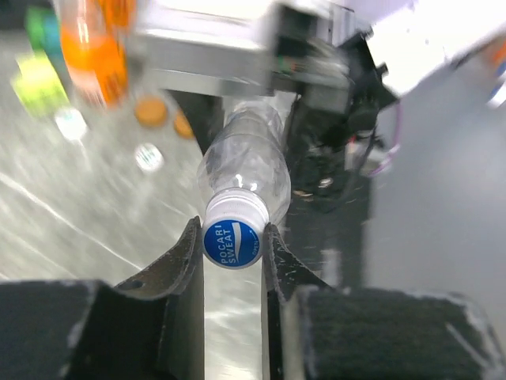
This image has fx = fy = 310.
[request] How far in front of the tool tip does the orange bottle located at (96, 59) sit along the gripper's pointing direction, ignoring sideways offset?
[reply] Around 234 millimeters to go.
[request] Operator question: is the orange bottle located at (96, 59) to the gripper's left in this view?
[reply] Yes
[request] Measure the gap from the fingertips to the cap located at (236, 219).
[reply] Distance is 18 millimeters.
